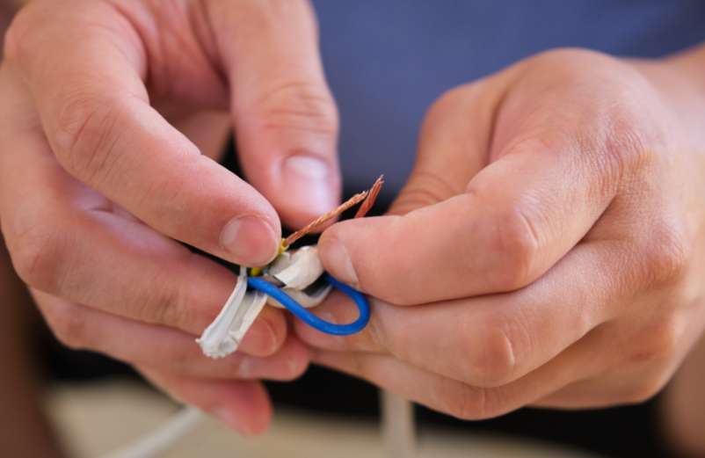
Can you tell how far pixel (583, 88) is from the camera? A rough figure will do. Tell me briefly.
Pixel (583, 88) sits 27 cm from the camera.

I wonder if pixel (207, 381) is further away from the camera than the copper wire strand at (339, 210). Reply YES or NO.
YES

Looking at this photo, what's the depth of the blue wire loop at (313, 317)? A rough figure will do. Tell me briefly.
The distance between the lens and the blue wire loop at (313, 317) is 26 cm.

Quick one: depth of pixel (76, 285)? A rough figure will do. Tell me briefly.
The estimated depth of pixel (76, 285) from the camera is 27 cm.

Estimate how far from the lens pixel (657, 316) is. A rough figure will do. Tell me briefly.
The z-distance from the camera to pixel (657, 316) is 27 cm.

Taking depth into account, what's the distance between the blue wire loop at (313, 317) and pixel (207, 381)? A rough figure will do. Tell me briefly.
Measured in 3D, the distance from the blue wire loop at (313, 317) to pixel (207, 381) is 7 cm.

